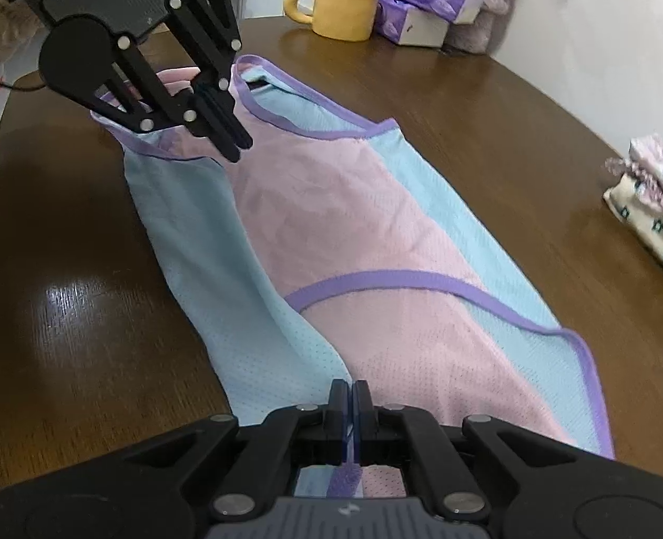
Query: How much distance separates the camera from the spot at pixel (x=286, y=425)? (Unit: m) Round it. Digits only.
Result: 0.09
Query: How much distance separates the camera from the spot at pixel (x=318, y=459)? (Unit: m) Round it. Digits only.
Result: 0.09
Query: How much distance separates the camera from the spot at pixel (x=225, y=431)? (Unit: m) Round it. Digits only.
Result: 0.07
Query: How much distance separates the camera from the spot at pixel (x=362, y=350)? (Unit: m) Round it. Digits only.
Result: 0.21
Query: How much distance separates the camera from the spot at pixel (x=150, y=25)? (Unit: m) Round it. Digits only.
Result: 0.18
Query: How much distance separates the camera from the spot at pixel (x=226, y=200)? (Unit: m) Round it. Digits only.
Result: 0.25
